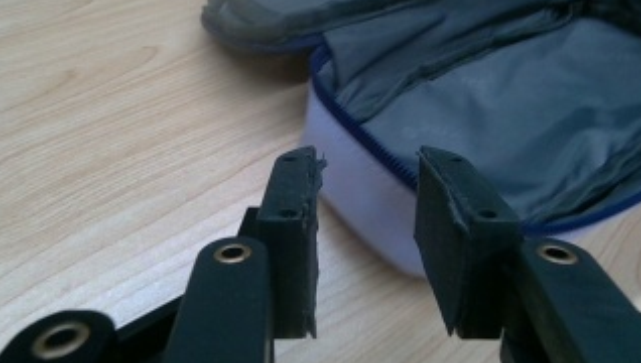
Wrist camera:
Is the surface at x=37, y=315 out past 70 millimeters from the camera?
yep

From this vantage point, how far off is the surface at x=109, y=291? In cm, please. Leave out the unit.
15.5

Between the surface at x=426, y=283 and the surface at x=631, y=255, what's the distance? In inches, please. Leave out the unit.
3.3

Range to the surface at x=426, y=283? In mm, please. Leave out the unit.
161

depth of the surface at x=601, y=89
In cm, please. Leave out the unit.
21.0

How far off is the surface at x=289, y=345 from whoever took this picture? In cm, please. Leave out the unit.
14.7

